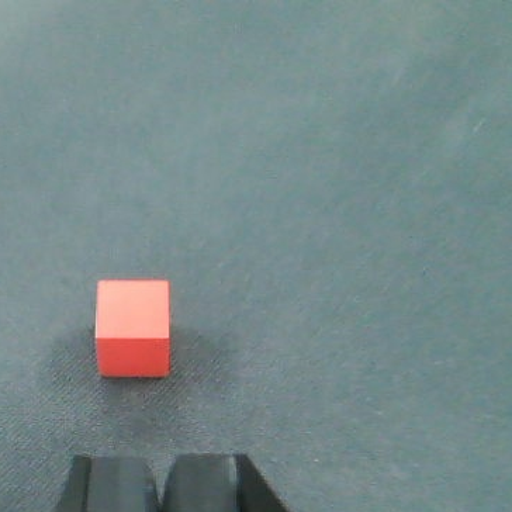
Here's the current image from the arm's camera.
**Question:** If the gripper is at the image centre, which way, right or left, must it move in the image to reach the magnetic block located at (132, 325)?
**Answer:** left

**Question:** To push the magnetic block located at (132, 325) out of the shot without it ever being centred, should the camera turn left or right?
**Answer:** right

